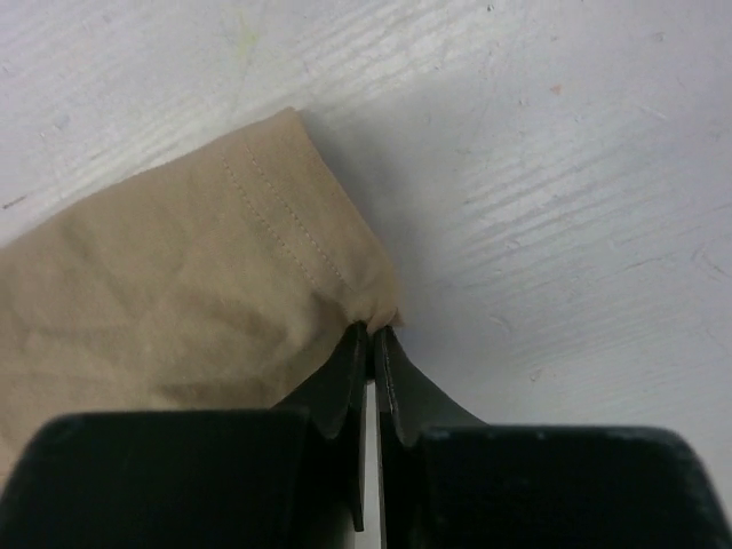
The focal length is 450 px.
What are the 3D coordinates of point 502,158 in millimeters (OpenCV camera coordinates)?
(36, -35, 128)

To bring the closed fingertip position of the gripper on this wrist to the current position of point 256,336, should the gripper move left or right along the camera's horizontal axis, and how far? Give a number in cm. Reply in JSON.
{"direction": "left", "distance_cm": 3.7}

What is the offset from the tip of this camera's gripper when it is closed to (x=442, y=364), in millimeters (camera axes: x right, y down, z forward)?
(24, 10, 4)

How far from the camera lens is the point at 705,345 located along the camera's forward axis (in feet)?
0.474

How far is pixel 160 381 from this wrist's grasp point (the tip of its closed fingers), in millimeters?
74

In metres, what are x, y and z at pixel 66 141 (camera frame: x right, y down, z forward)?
(-0.093, -0.042, 0.134)

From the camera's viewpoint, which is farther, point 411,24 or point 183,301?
point 183,301

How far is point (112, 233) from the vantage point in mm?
138

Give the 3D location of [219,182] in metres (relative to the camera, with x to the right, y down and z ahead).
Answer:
(-0.045, -0.028, 0.129)

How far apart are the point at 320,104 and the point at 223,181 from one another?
35 millimetres

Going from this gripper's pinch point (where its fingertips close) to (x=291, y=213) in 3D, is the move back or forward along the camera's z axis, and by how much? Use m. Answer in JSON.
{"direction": "back", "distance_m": 0.020}

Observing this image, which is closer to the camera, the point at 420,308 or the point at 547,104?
the point at 547,104

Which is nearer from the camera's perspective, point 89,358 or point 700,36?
point 700,36

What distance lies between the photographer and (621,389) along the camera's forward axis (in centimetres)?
15.2

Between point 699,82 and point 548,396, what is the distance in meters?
0.103

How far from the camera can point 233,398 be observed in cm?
15.4

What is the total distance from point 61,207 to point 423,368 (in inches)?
5.08

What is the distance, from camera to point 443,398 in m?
0.088

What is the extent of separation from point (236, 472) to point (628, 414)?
0.161m

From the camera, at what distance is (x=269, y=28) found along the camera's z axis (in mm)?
120

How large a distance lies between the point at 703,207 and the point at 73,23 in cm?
18.5

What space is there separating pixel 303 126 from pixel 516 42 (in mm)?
61

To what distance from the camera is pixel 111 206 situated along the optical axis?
0.445ft

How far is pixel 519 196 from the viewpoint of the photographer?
0.431ft

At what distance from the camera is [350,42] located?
12.0 cm
